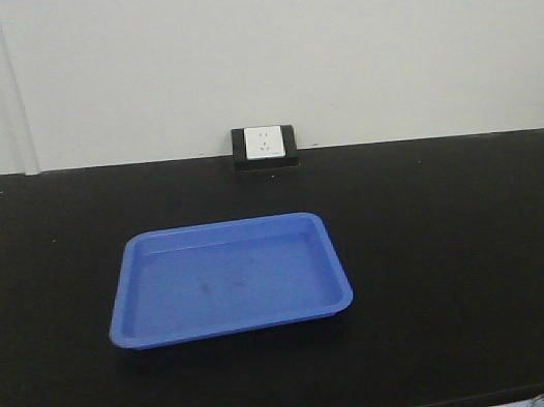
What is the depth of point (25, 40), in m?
0.982
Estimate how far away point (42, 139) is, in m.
1.070
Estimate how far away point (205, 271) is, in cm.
83.3
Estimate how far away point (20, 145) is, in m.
1.057
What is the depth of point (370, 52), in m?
1.163
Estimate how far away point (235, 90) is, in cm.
112.3
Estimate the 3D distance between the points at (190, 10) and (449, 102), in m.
0.641
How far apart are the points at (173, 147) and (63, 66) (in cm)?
27.2
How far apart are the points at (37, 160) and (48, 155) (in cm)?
2.3
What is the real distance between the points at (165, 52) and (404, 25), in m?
0.527
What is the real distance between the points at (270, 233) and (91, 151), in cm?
50.3
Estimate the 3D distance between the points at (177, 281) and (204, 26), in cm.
53.1
